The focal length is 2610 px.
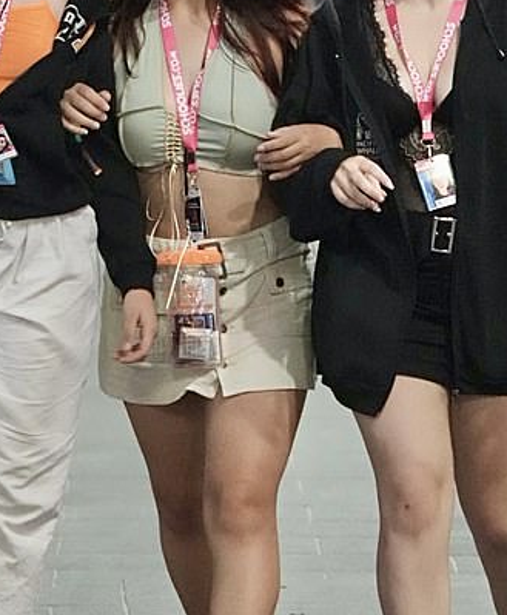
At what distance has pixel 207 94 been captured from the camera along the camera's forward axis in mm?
5526

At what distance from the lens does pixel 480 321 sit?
533 cm

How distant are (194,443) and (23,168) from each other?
29.0 inches

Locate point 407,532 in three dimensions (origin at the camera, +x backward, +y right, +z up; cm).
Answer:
(-533, 31, -46)

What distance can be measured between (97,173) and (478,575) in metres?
2.16

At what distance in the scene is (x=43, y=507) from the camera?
5404mm

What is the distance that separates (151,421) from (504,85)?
1.04 meters

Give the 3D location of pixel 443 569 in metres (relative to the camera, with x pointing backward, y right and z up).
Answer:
(-5.36, 0.39, -0.53)

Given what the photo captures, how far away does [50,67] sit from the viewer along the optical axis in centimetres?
532

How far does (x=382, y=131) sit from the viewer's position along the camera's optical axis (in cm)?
538

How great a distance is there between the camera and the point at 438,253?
5.36m

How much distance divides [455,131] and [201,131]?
56 centimetres

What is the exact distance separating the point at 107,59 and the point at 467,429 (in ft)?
3.53

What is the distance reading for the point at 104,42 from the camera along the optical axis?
546cm

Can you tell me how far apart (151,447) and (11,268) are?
0.57 metres

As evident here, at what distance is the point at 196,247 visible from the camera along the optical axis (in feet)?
18.1

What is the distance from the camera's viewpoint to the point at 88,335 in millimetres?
5495

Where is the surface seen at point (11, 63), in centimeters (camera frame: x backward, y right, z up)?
(-530, -49, 50)
